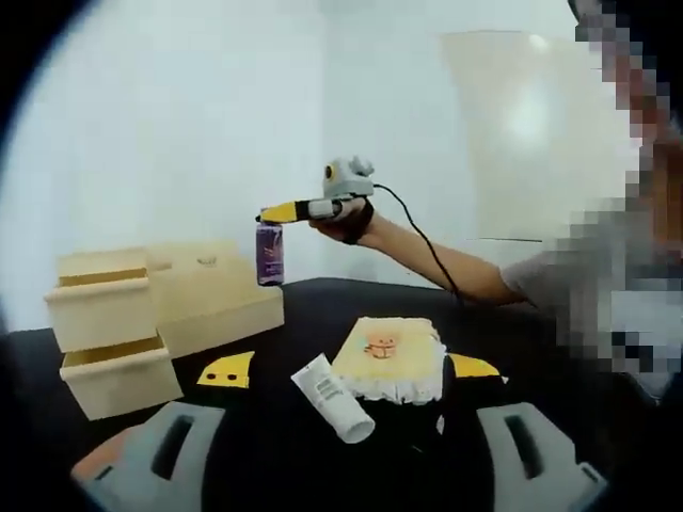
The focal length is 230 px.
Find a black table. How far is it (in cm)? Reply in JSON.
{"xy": [533, 331], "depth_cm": 26.5}
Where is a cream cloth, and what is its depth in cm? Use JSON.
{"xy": [391, 357], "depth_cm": 22.4}
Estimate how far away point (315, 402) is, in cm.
16.0
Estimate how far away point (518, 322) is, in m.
0.311
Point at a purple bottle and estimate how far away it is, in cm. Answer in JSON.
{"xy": [270, 253], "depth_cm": 30.5}
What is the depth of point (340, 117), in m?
0.691
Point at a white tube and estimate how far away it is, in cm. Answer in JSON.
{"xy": [331, 396], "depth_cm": 15.7}
